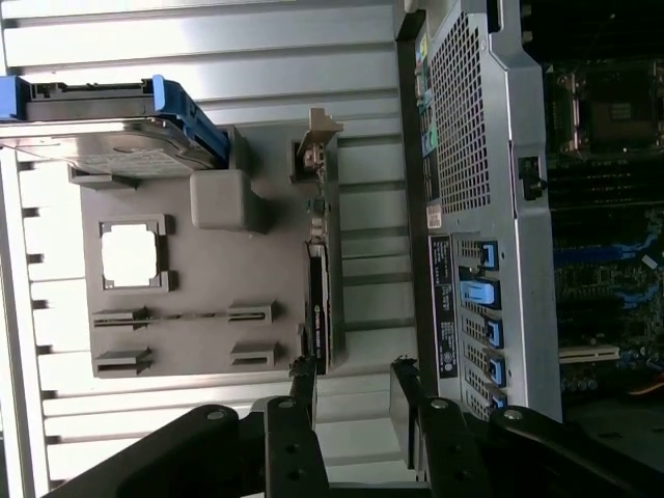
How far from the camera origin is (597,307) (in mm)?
339

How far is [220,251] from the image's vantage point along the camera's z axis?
13.62 inches

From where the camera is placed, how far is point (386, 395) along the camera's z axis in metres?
0.359

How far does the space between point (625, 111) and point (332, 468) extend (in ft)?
1.287

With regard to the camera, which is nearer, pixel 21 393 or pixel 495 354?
pixel 495 354

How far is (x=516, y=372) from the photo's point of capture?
7.69 inches

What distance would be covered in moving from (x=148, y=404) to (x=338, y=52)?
0.347m

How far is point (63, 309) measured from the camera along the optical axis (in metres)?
0.353

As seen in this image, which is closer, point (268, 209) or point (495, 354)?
point (495, 354)

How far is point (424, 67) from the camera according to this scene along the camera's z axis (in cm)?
30.9

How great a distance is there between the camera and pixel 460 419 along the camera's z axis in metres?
0.096

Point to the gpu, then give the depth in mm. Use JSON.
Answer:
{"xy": [320, 301], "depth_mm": 274}

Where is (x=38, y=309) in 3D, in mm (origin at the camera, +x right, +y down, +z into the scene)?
(-255, 49, 353)

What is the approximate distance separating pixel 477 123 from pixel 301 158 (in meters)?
0.135

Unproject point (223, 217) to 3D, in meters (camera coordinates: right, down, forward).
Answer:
(-0.054, -0.019, 0.207)

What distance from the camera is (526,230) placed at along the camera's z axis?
0.186 meters

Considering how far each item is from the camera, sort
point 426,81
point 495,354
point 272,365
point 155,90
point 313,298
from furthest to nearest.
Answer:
1. point 272,365
2. point 426,81
3. point 313,298
4. point 495,354
5. point 155,90

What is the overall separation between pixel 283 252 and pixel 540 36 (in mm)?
274
